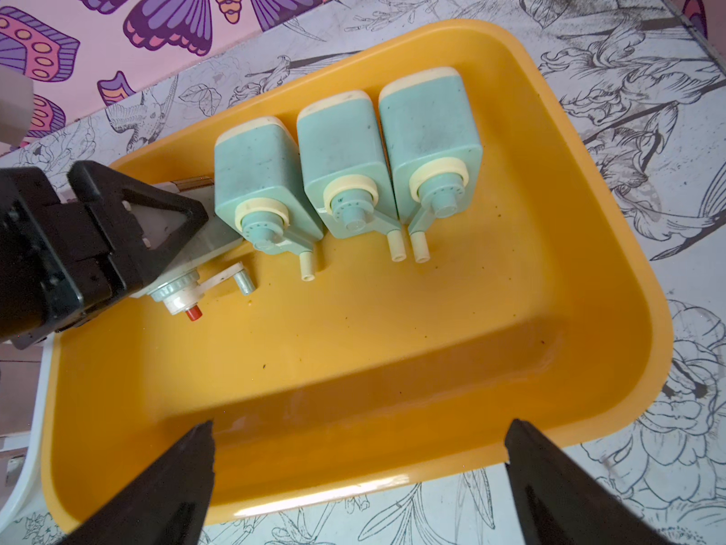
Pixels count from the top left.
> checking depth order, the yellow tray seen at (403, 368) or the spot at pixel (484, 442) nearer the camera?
The spot at pixel (484, 442).
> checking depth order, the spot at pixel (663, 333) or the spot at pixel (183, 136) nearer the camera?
The spot at pixel (663, 333).
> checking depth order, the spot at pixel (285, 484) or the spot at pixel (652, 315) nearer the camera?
The spot at pixel (652, 315).
